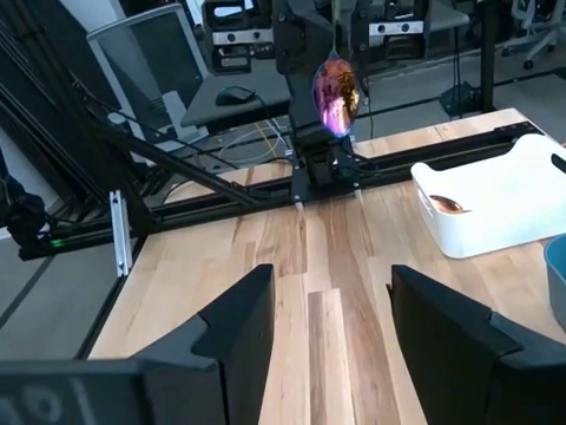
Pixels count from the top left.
Input: depth from camera for the surface at (307,281)
Output: 0.543 meters.
Input: For this image, is the surface at (545,289) less than 0.9 meters away from the camera? (yes/no)
Output: Yes.
Input: I'd like the distance from the camera to the surface at (430,104).
Output: 2.760 meters.
Input: How much more distant than the surface at (139,388) is the surface at (501,58)?
Output: 3.037 meters.
Input: Distance of the surface at (126,82) from the lens?
Output: 1.868 meters.
